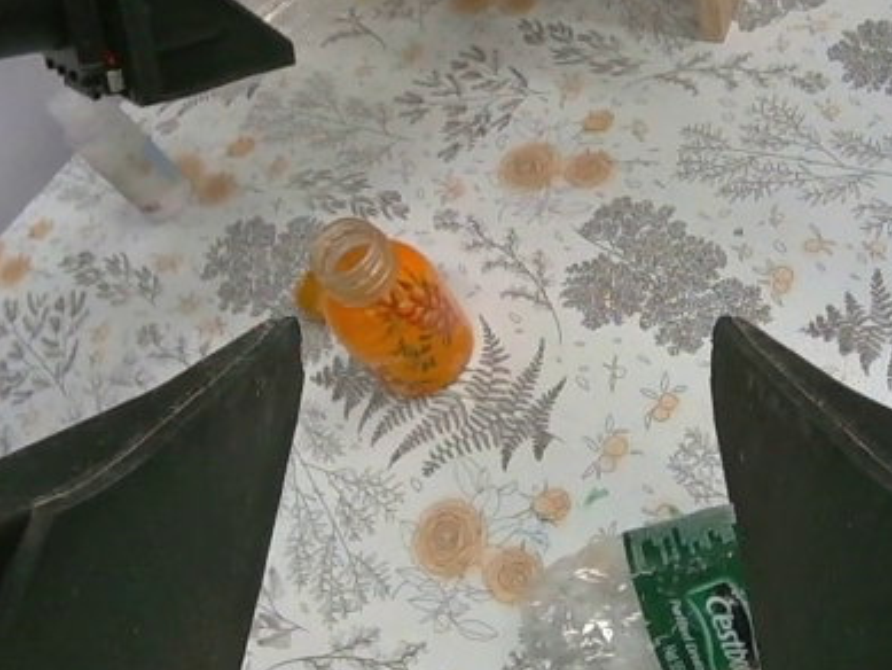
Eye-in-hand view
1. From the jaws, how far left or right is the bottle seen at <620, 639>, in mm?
Right by 47mm.
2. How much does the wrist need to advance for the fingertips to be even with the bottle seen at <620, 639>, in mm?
30mm.
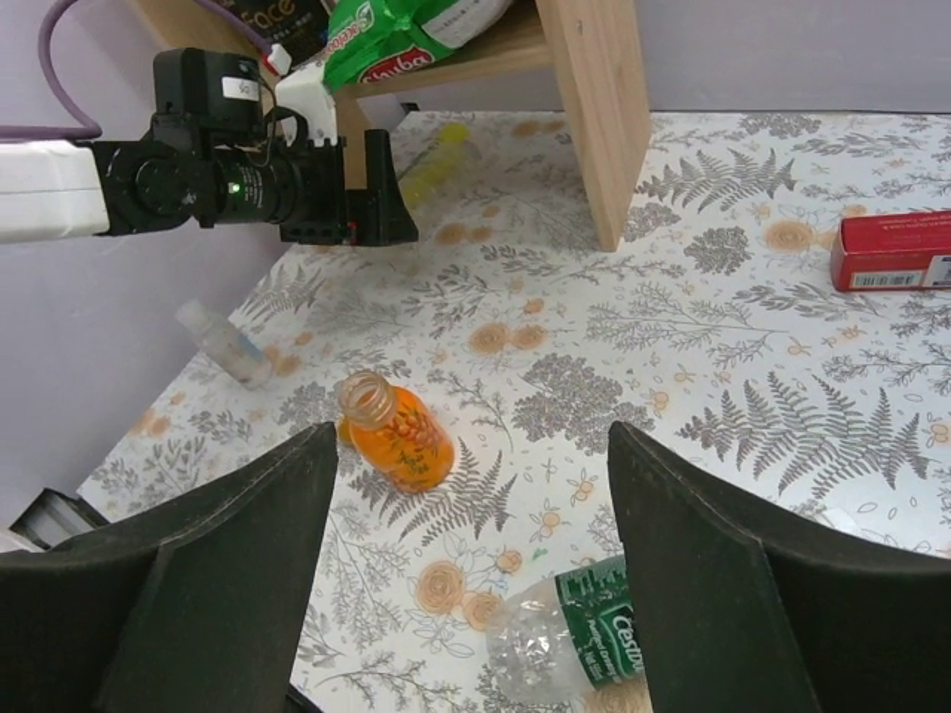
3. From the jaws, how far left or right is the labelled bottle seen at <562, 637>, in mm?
Right by 55mm.
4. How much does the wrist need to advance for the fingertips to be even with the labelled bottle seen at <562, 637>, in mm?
20mm.
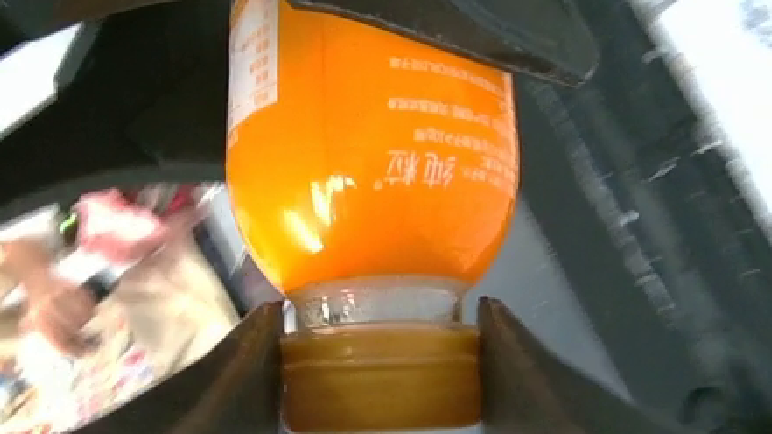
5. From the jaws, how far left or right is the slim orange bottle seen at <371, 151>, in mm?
Left by 2mm.
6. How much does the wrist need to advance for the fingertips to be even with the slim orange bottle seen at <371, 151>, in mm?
9mm.
